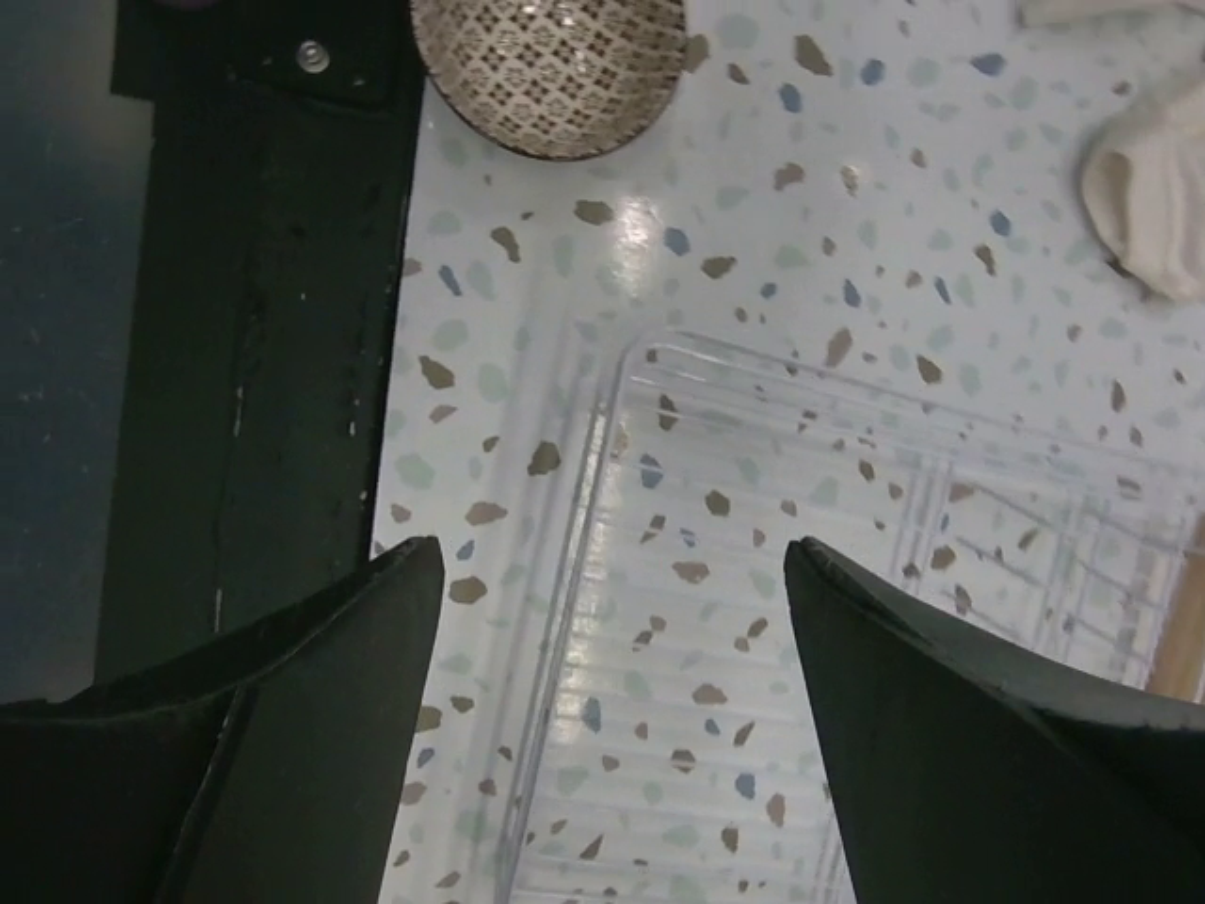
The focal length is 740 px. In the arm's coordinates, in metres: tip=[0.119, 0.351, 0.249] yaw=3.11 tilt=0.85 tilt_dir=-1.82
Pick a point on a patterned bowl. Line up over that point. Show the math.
Patterned bowl: at (558, 80)
Where the gripper would land: (507, 477)
Error right in the picture ≈ 0.026 m
Error up in the picture ≈ 0.196 m
Picture right, in the arm's axes = (cos(yaw), sin(yaw)) = (cos(3.11), sin(3.11)) = (-1.000, 0.032)
Picture up, in the arm's axes = (-sin(yaw), cos(yaw)) = (-0.032, -1.000)
Move = error right * picture right + error up * picture up = 0.026 * (-1.000, 0.032) + 0.196 * (-0.032, -1.000) = (-0.032, -0.195) m
New position = tip + move = (0.119, 0.351) + (-0.032, -0.195) = (0.087, 0.156) m
Distance to move = sqrt((-0.032)^2 + (-0.195)^2) = 0.198 m
Lined up before moving (within 0.02 m)? 0.198 >= 0.02, so no
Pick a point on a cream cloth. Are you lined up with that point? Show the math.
Cream cloth: at (1143, 170)
Where the gripper would land: (507, 477)
Error right in the picture ≈ 0.347 m
Error up in the picture ≈ 0.166 m
Picture right, in the arm's axes = (cos(yaw), sin(yaw)) = (cos(3.11), sin(3.11)) = (-1.000, 0.032)
Picture up, in the arm's axes = (-sin(yaw), cos(yaw)) = (-0.032, -1.000)
Move = error right * picture right + error up * picture up = 0.347 * (-1.000, 0.032) + 0.166 * (-0.032, -1.000) = (-0.352, -0.155) m
New position = tip + move = (0.119, 0.351) + (-0.352, -0.155) = (-0.233, 0.196) m
Distance to move = sqrt((-0.352)^2 + (-0.155)^2) = 0.385 m
Lined up (within 0.02 m)? 0.385 >= 0.02, so no
